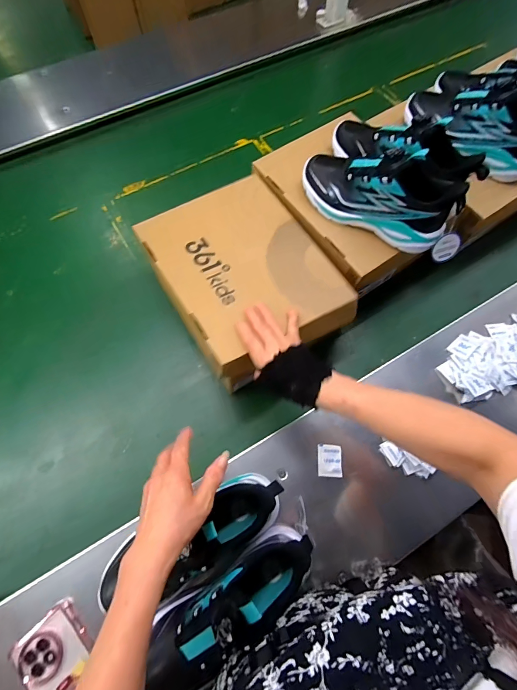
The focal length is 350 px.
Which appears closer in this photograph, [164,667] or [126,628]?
[126,628]

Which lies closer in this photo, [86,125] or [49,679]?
[49,679]

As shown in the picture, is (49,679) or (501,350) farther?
(501,350)

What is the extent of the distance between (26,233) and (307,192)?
57.6cm

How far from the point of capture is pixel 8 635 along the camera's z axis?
1.541 ft

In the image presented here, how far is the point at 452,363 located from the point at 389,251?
0.215 m

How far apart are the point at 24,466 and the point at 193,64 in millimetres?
2548

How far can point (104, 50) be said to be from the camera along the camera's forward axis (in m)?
1.713

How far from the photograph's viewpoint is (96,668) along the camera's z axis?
26.0 centimetres

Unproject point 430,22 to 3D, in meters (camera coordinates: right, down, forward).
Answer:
(0.562, -1.053, 1.135)

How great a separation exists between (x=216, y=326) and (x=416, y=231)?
337mm

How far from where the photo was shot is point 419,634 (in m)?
0.211

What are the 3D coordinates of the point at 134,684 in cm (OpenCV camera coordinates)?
(-9.6, 26.2, 26.8)

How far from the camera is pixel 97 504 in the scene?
0.524 m

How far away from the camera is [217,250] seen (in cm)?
55.3

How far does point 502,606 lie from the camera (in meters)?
0.202

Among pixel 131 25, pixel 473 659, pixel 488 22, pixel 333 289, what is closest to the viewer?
pixel 473 659

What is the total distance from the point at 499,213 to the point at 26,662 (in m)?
0.957

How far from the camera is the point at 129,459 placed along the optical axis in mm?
547

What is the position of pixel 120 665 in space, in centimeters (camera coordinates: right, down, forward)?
(-10.6, 24.6, 26.7)

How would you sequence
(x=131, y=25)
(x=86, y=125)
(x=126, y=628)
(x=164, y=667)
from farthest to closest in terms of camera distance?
1. (x=131, y=25)
2. (x=86, y=125)
3. (x=164, y=667)
4. (x=126, y=628)

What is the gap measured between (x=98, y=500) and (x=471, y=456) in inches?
19.80

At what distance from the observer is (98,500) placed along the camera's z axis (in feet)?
1.727
